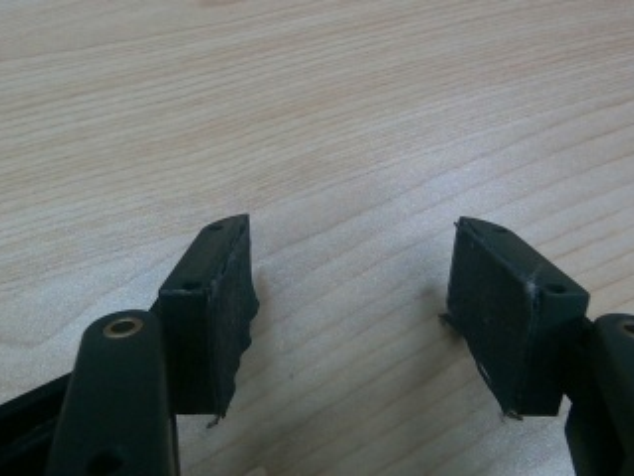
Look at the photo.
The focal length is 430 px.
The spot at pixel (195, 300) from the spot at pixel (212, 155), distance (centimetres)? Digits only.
7.0
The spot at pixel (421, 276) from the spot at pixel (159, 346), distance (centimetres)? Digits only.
6.9
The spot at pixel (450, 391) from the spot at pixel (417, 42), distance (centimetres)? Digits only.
11.5
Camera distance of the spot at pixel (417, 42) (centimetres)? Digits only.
14.9
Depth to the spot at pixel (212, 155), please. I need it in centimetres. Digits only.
12.6
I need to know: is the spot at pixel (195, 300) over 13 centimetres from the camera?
No
